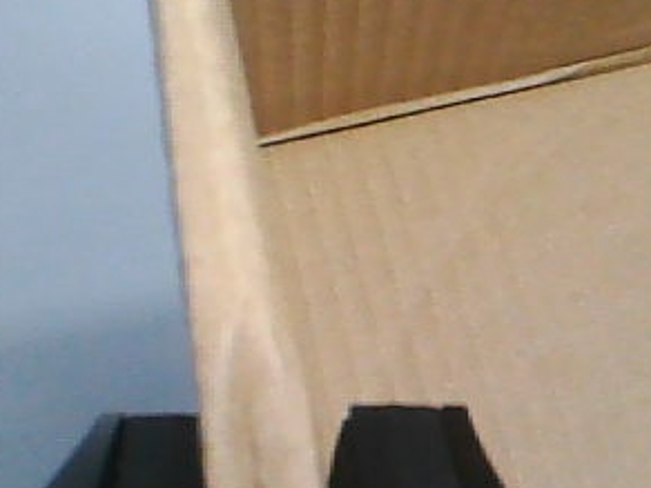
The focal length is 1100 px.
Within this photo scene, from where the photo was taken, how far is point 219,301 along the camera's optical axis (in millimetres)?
98

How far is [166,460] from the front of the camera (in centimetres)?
10.0

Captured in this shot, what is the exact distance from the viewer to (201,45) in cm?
11.1

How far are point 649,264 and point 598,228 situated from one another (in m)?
0.017

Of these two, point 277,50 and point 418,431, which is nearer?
point 418,431

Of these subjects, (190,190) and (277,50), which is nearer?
(190,190)

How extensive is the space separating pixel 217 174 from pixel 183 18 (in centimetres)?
1.9

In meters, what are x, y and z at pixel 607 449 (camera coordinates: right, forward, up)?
(0.073, 0.296, -0.053)

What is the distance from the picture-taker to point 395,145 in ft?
1.058

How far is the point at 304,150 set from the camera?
318mm

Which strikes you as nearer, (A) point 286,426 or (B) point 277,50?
(A) point 286,426

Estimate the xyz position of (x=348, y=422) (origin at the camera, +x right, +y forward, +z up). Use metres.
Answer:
(0.002, 0.107, -0.017)

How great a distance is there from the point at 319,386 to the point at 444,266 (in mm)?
49

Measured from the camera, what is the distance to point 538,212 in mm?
318

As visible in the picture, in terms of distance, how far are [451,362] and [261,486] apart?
0.210 m

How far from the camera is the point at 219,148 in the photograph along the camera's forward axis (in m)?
0.106

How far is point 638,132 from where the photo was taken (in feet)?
1.066

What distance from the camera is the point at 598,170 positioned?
32.1 cm

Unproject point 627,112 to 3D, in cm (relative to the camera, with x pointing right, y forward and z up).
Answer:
(8.8, 32.7, 3.9)

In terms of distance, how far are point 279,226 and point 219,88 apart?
0.681 ft

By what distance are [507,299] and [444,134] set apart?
0.052m
